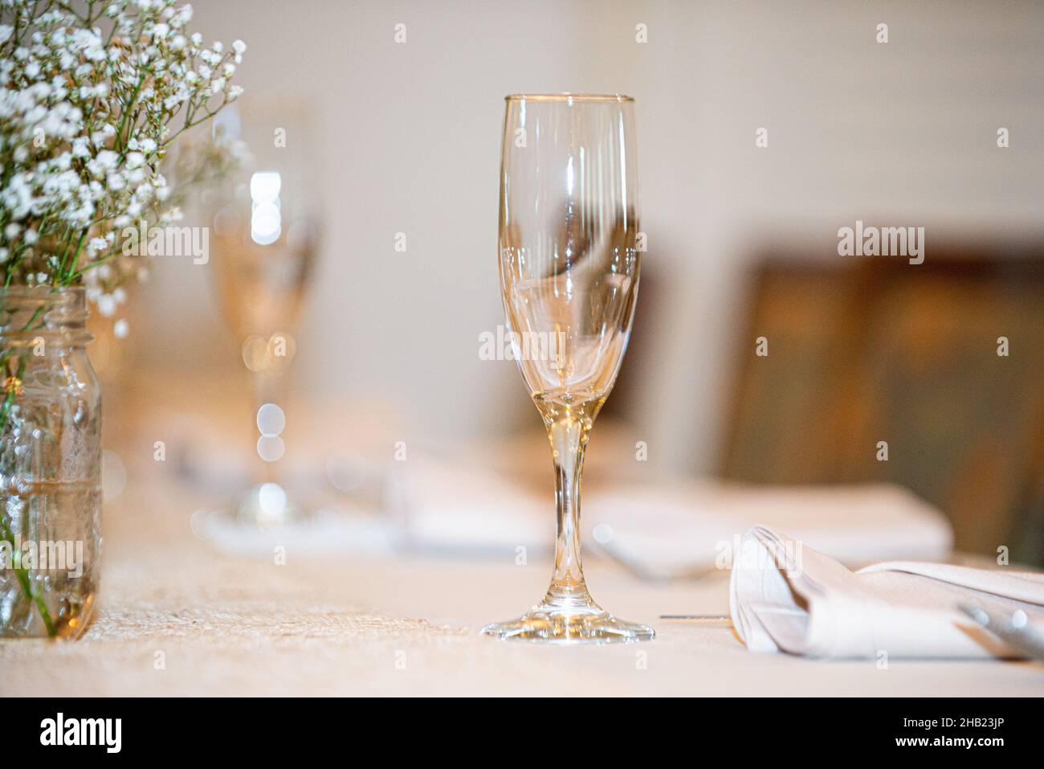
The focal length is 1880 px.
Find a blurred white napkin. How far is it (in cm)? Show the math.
Location: (780, 508)
Edges: (583, 514), (949, 524)
Span in the image = sqrt((949 - 583)^2 + (524 - 514)^2) = 366 px
True span: about 17.7 cm
Distance from the camera = focal length * true span / span in the image = 1880 * 17.7 / 366 = 90.9 cm
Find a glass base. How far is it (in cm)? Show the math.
Location: (570, 625)
Edges: (487, 625), (654, 631)
Span in the image = sqrt((654 - 487)^2 + (631 - 625)^2) = 167 px
True span: about 6.0 cm
Distance from the camera = focal length * true span / span in the image = 1880 * 6.0 / 167 = 67.5 cm
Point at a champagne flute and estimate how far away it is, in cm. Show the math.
Location: (570, 312)
Edges: (570, 94), (570, 642)
Span in the image = 642 - 94 = 548 px
True span: about 19.4 cm
Distance from the camera = focal length * true span / span in the image = 1880 * 19.4 / 548 = 66.6 cm
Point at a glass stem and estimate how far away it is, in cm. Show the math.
Location: (567, 509)
Edges: (567, 605), (569, 409)
Span in the image = sqrt((569 - 567)^2 + (605 - 409)^2) = 196 px
True span: about 7.1 cm
Distance from the camera = focal length * true span / span in the image = 1880 * 7.1 / 196 = 68.1 cm
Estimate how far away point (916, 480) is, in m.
1.31
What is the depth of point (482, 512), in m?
0.95
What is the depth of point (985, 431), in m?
1.23
